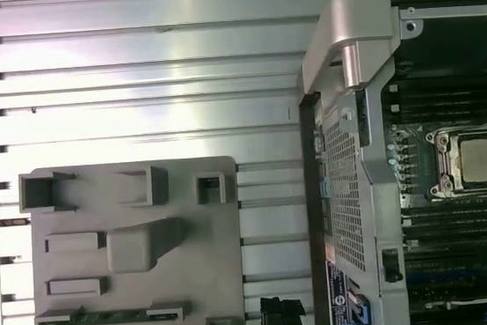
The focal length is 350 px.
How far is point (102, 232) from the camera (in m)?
0.362
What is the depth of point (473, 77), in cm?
36.2
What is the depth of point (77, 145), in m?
0.374
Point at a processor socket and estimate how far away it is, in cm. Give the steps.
Position in the image: (476, 154)
Edges: (472, 126), (478, 195)
Size in the image = √((478 - 472)² + (195 - 126)²) = 69 px
Physical size ≈ 7.3 cm
Depth = focal length × physical size / size in the image = 350 × 7.3 / 69 = 37.0 cm
